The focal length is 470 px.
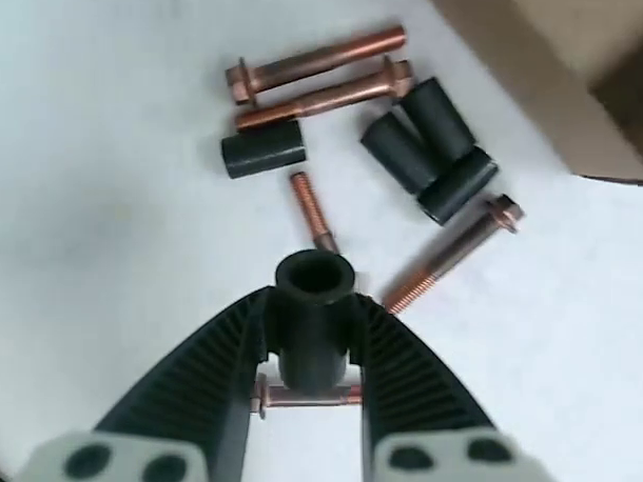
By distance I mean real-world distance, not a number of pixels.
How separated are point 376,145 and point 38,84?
13.8 centimetres

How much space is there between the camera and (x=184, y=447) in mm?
75

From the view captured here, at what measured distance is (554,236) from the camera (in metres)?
0.21

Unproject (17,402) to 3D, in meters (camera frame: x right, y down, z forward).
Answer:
(-0.145, 0.077, 0.229)

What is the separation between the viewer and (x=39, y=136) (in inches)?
7.77

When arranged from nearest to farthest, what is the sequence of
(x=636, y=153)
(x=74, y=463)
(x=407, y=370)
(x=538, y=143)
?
(x=74, y=463) < (x=407, y=370) < (x=636, y=153) < (x=538, y=143)

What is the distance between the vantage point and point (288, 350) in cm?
12.9

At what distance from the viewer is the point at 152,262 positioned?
0.21m

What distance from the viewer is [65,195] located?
20.4 centimetres

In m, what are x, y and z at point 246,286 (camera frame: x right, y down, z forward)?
(-0.034, 0.021, 0.217)

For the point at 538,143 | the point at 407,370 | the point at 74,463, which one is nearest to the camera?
the point at 74,463

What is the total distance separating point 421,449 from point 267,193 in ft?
0.48

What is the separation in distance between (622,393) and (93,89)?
0.914 ft

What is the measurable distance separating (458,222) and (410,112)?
0.178 feet

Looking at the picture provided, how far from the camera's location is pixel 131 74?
19.1 cm

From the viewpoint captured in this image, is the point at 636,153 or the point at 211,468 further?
the point at 636,153

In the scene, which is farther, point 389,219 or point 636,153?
point 389,219

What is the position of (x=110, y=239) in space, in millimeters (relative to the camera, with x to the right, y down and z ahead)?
(-93, -1, 210)

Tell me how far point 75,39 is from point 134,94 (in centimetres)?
2.9

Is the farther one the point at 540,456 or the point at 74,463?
the point at 540,456

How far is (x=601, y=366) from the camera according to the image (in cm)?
22.9

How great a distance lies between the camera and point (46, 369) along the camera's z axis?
0.738 feet

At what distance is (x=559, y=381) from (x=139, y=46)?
24.0cm
